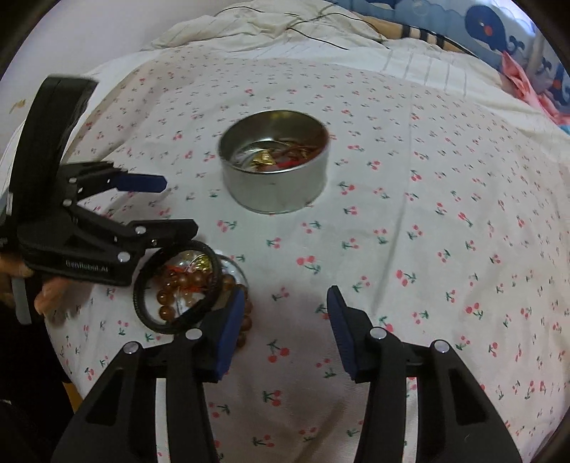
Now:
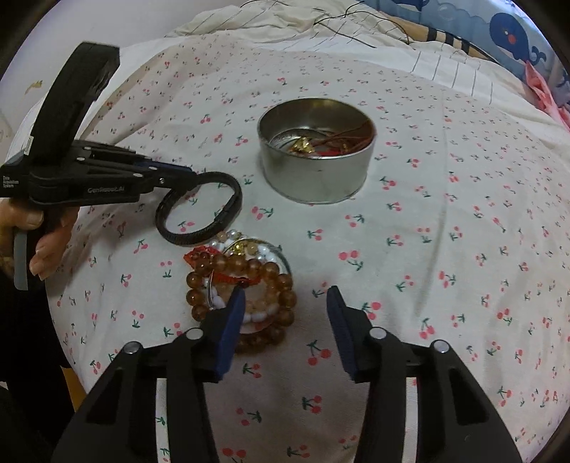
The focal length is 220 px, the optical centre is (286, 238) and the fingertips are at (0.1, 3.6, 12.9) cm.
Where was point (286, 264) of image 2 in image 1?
[243, 275]
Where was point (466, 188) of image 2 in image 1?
[430, 186]
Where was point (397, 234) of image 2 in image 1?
[353, 238]
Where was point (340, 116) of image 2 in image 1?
[299, 126]
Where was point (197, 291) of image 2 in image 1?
[167, 307]
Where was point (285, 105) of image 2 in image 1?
[247, 121]
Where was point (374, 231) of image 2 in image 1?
[330, 236]
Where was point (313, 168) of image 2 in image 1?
[267, 182]
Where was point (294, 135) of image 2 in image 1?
[256, 147]
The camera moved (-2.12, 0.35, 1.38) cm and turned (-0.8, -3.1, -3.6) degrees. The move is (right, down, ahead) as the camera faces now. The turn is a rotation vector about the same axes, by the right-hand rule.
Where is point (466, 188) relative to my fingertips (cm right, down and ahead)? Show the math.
Same point in image 1: (430, 186)
Lens distortion: too large to triangulate
Depth by eye: about 15.4 cm
Right of the camera: about 17.4 cm
Down from the camera: about -4.8 cm
From the fingertips = (right, down, depth) - fingertips = (17.4, -4.8, 15.4) - (0.1, 3.6, 12.9) = (17.3, -8.4, 2.5) cm
Would closing now pinch that exact spot? no
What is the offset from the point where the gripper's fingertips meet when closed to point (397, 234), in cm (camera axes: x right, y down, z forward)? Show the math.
Same point in image 1: (353, 238)
Lens distortion: too large to triangulate
Depth by eye: about 14.7 cm
Right of the camera: about 8.2 cm
Down from the camera: about -0.3 cm
From the fingertips = (right, down, depth) - fingertips = (8.2, -0.3, 14.7) - (0.1, 3.6, 12.9) = (8.1, -3.9, 1.8) cm
Would closing now pinch that exact spot? no
